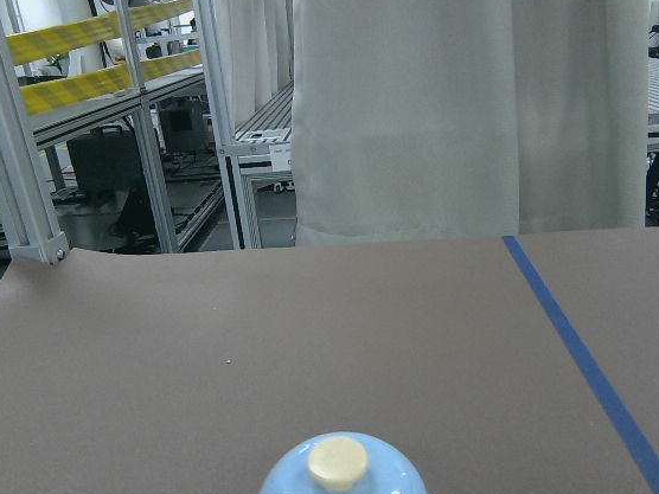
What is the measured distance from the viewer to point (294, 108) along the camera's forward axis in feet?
3.288

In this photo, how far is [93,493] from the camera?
0.246m

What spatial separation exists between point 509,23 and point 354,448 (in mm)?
843

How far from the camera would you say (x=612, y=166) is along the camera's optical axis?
36.55 inches

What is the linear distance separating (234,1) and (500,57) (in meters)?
0.596

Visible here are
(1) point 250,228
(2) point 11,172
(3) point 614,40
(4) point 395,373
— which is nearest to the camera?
(4) point 395,373

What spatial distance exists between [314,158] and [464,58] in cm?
31.0

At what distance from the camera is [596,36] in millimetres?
883

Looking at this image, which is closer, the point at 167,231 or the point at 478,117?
the point at 478,117

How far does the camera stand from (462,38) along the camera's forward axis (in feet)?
2.972

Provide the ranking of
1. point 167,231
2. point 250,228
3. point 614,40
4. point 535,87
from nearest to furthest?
point 614,40 < point 535,87 < point 250,228 < point 167,231

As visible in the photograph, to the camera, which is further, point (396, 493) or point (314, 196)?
point (314, 196)

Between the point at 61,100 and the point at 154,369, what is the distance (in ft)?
5.306

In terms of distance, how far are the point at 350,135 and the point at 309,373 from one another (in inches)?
29.19

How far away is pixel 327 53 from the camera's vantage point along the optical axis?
94.4cm

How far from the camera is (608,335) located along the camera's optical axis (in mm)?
315

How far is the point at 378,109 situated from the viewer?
3.234 ft

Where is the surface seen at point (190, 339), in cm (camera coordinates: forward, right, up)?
(35.7, -9.0, -6.0)

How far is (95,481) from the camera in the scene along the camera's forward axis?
25.2 centimetres

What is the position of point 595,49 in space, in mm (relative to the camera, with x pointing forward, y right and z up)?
(892, 437, 325)

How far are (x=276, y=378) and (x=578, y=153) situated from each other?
33.68 inches

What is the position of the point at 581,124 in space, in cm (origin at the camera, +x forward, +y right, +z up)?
(96.0, 44.3, 21.5)

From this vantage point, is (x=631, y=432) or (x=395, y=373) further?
(x=395, y=373)
